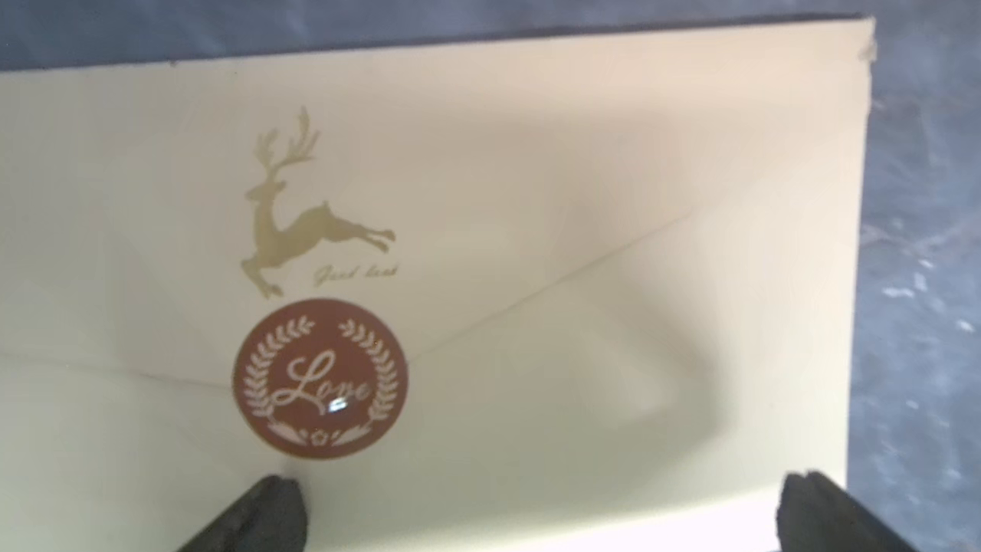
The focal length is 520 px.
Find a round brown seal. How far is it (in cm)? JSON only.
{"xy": [322, 364], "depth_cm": 9.4}
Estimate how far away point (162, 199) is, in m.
0.084
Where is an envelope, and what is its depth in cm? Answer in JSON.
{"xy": [572, 214], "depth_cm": 9.8}
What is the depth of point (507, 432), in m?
0.103
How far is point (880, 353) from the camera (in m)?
0.117
